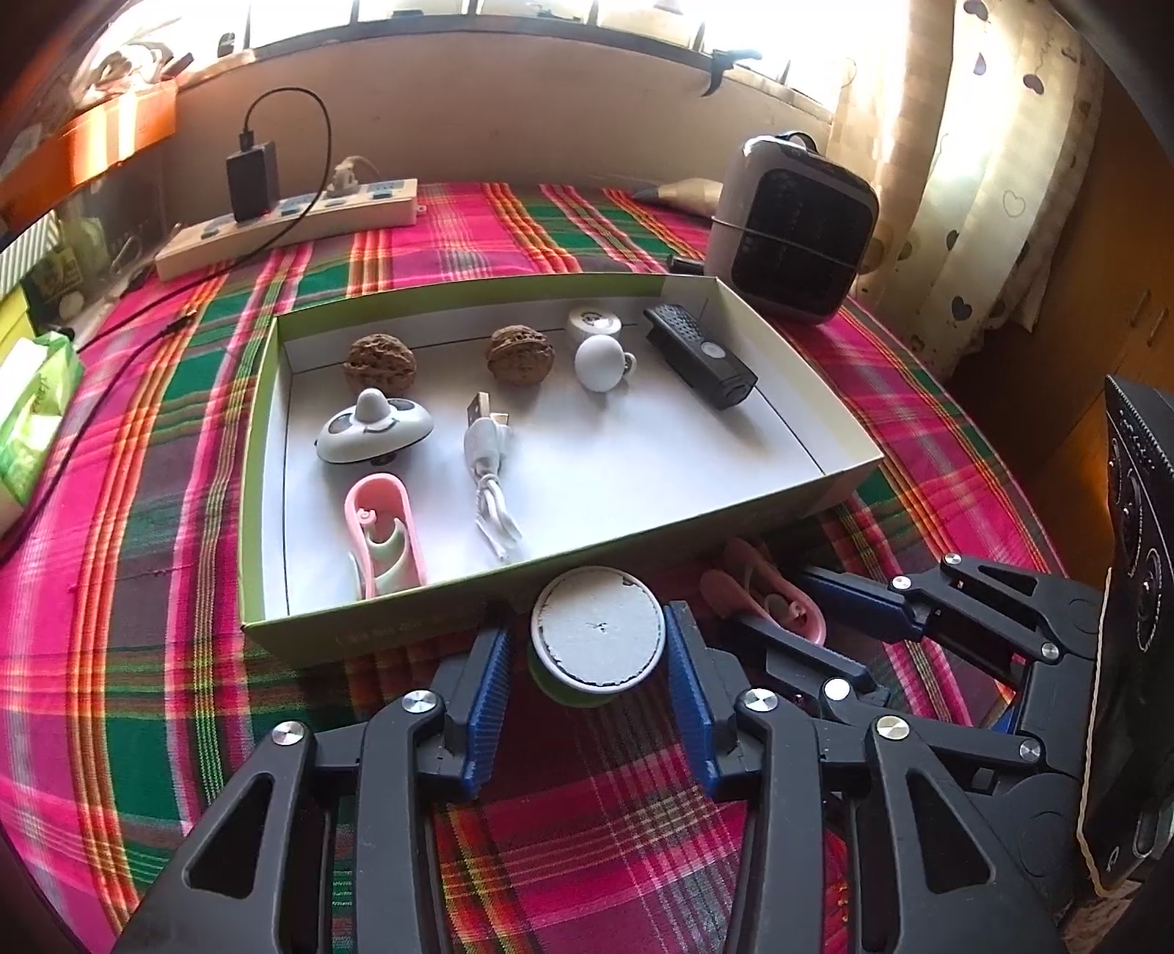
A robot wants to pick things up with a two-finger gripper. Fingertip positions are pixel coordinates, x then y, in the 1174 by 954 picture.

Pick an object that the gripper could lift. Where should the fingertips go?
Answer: [[352, 404], [377, 517]]

